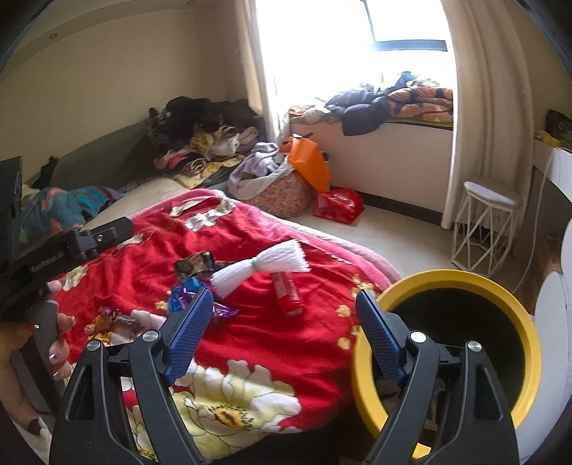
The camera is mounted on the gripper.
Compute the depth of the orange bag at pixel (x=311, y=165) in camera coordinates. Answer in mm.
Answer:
Looks like 1492 mm.
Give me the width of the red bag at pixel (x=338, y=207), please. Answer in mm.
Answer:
About 361 mm.
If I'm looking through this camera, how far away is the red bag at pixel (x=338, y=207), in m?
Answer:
Somewhere near 1.473 m.
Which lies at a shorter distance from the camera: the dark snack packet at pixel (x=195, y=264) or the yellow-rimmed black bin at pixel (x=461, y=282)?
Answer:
The yellow-rimmed black bin, I think.
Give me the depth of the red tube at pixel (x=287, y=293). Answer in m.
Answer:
The camera is 0.275 m from the red tube at pixel (x=287, y=293).
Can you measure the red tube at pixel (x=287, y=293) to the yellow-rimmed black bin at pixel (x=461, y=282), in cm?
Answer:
It comes to 25.5 cm.
